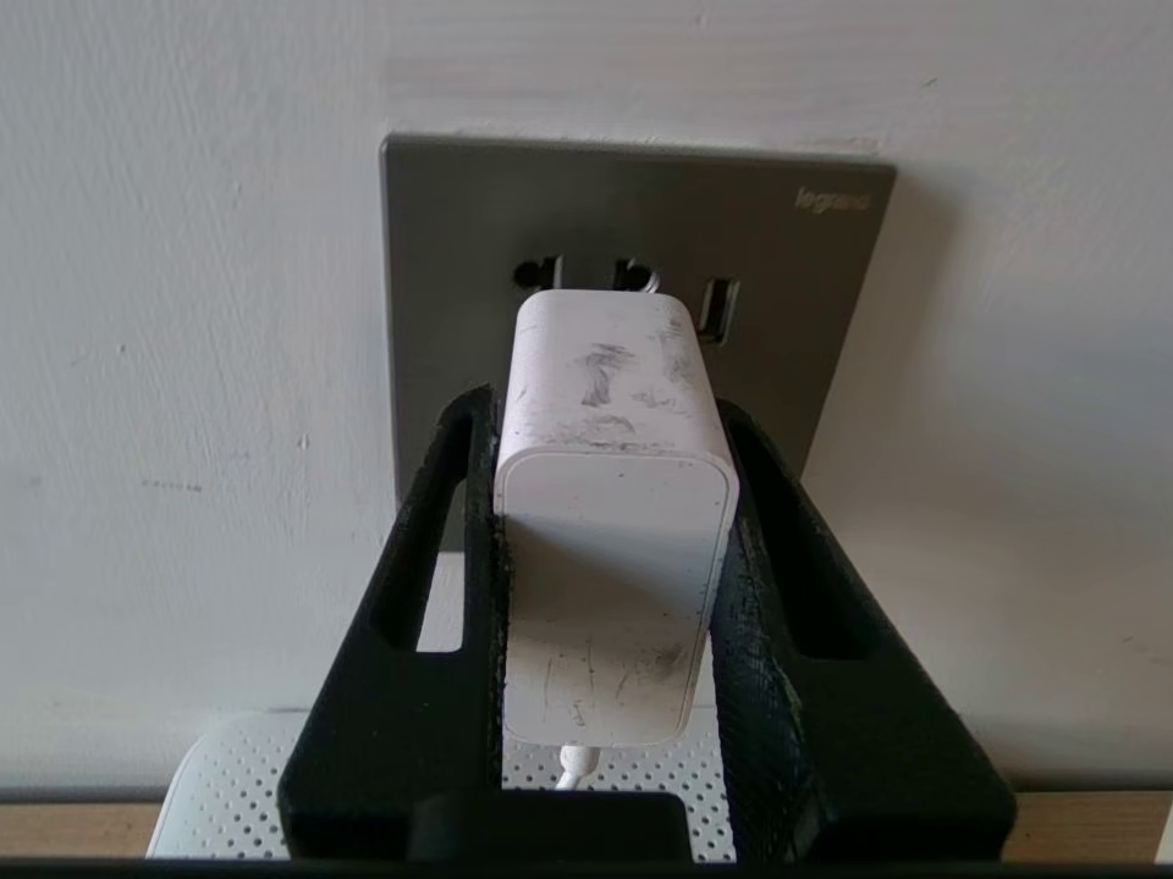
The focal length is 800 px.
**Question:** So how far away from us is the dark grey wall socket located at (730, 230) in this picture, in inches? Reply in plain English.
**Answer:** Measured from the camera, the dark grey wall socket located at (730, 230) is 5.5 in away.

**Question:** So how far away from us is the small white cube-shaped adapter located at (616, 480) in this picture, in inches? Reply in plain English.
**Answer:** Measured from the camera, the small white cube-shaped adapter located at (616, 480) is 3.8 in away.

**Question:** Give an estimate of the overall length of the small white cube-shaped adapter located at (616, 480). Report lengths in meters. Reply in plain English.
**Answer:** Taking its longest dimension, the small white cube-shaped adapter located at (616, 480) measures about 0.070 m.

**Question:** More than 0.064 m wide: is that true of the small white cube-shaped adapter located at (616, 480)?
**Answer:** No.

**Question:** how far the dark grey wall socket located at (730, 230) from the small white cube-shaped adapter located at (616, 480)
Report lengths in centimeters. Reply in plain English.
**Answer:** The Euclidean distance from the dark grey wall socket located at (730, 230) to the small white cube-shaped adapter located at (616, 480) measures 6.7 cm.

